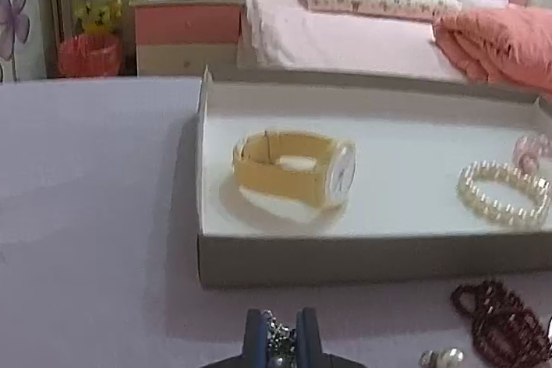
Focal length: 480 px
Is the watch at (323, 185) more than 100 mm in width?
nope

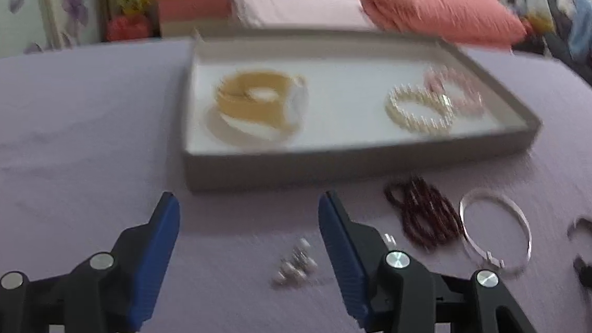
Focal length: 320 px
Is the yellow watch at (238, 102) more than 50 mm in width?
yep

